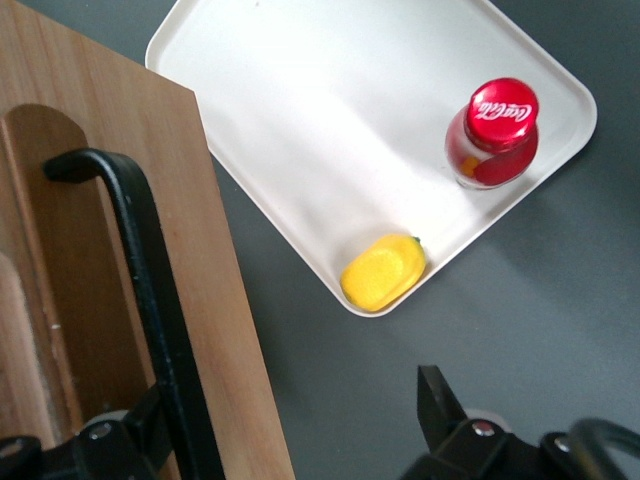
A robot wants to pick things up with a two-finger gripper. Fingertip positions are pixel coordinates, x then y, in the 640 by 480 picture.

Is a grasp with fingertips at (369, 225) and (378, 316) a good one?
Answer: Yes

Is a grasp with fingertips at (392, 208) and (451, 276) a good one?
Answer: No

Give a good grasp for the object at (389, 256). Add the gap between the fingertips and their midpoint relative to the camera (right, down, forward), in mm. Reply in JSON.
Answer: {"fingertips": [[362, 237], [409, 301]], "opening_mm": 72, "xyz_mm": [56, 26, 355]}

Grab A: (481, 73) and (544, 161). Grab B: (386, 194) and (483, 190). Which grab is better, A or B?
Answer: A

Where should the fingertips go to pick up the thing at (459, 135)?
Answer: [[437, 114], [538, 167]]

